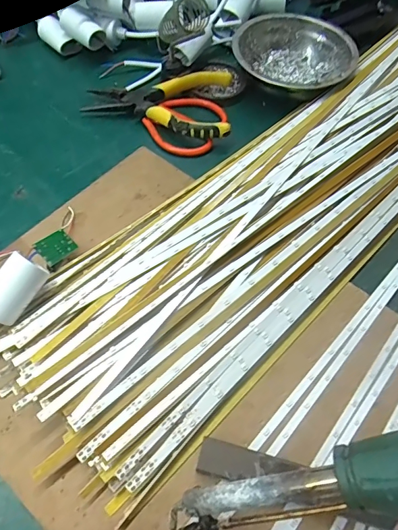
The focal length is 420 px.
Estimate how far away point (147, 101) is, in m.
0.403
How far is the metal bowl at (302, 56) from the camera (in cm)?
45.8
